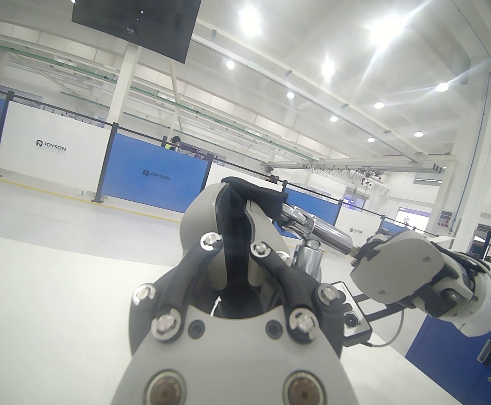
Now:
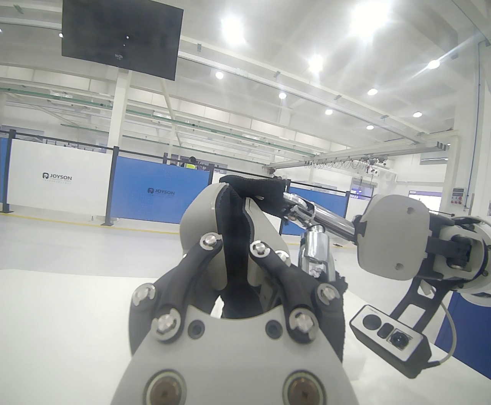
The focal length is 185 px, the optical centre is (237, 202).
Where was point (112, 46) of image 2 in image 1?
[125, 19]
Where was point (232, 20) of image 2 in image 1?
[251, 10]
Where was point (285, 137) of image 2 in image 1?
[287, 138]
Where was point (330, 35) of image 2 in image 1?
[346, 42]
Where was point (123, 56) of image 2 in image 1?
[134, 31]
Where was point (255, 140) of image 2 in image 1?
[257, 136]
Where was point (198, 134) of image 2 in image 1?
[201, 122]
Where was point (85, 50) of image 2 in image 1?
[96, 19]
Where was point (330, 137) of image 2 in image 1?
[331, 144]
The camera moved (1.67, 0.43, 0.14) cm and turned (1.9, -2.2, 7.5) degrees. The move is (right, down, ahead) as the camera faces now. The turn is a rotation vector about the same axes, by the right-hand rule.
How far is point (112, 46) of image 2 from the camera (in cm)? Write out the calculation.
Same point in image 1: (125, 19)
Lens distortion: too large to triangulate
Depth by eye ≈ 239.8 cm
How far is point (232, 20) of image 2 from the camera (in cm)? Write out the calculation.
Same point in image 1: (251, 10)
Lens distortion: too large to triangulate
Depth by eye ≈ 309.8 cm
